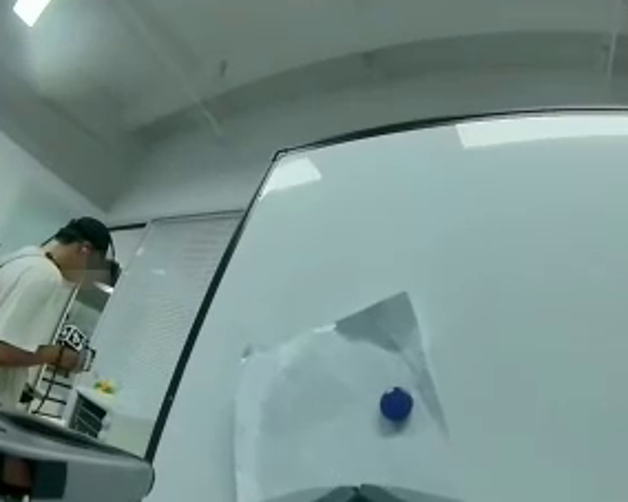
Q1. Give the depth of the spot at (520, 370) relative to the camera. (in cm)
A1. 21.5 centimeters

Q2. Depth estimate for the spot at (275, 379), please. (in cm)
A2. 32.7 centimeters

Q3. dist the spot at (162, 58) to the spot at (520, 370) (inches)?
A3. 114.4 inches

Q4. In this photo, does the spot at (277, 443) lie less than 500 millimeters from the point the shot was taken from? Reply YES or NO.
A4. YES

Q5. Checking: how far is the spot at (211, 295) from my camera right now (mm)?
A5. 471 millimeters

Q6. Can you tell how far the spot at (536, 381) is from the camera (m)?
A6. 0.204 meters

